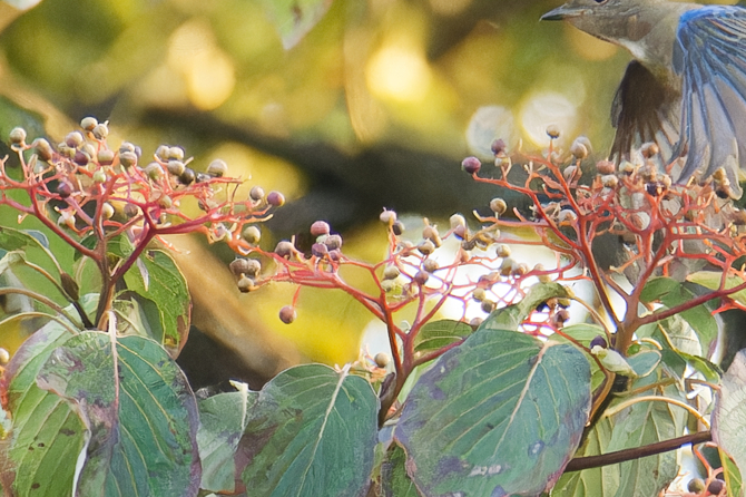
Q: Judging by the image, how wide do you think the large green leaf at pixel [128, 415] is?
A: 5.0 centimetres
